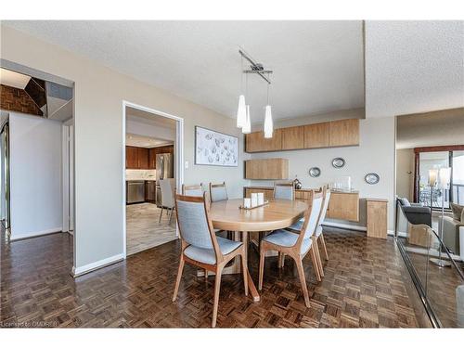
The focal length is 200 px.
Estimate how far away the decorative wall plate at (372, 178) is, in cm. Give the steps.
Endpoints: (364, 178), (379, 178)
Physical size ~ 30.6 cm
Size in pixels = 379 - 364 = 15 px
Depth = focal length * physical size / size in pixels = 200 * 30.6 / 15 = 408.0 cm
